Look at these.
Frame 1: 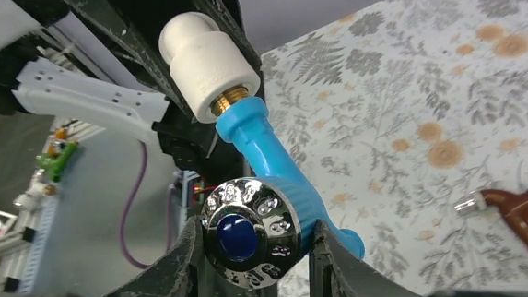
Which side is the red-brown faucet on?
Right.
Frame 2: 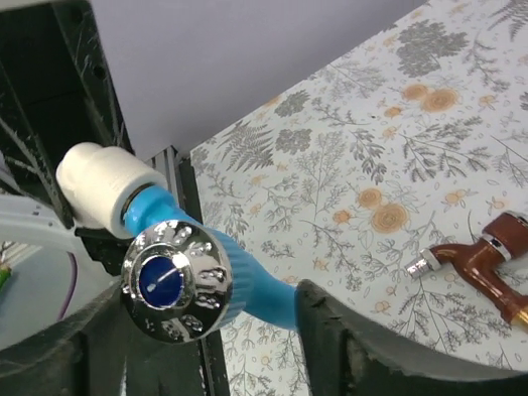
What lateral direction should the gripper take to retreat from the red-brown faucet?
Left.
